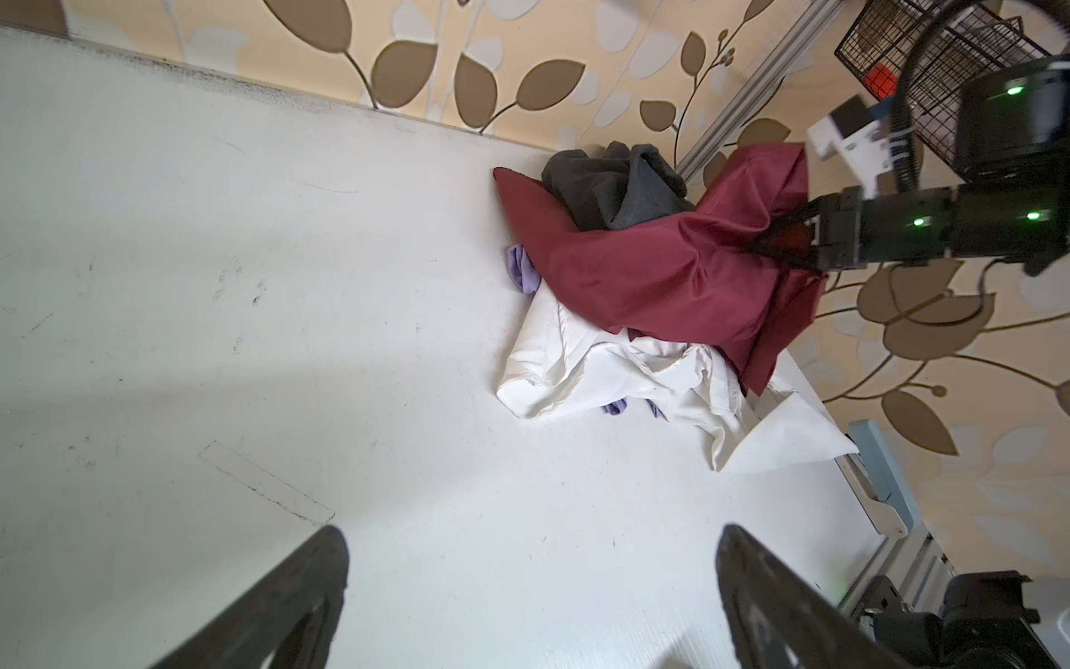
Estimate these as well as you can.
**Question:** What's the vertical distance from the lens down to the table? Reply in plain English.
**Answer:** The camera is 0.296 meters above the table.

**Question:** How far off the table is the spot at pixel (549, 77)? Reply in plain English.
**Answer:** Relative to the table, the height of the spot at pixel (549, 77) is 0.088 meters.

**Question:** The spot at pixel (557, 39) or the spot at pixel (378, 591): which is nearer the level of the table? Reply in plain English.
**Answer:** The one that's lower is the spot at pixel (378, 591).

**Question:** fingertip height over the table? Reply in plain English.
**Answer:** To bring its tips level with the table, the hand must descend 0.201 meters.

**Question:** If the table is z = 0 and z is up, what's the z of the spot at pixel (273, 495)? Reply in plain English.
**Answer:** Measured up from the table, the spot at pixel (273, 495) is at 0.000 meters.

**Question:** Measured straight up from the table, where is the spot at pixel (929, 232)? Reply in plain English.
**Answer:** The spot at pixel (929, 232) is 0.261 meters above the table.

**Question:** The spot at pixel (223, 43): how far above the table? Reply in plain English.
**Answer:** The spot at pixel (223, 43) is 0.016 meters above the table.

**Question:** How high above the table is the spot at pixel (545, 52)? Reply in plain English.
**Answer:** Relative to the table, the height of the spot at pixel (545, 52) is 0.115 meters.

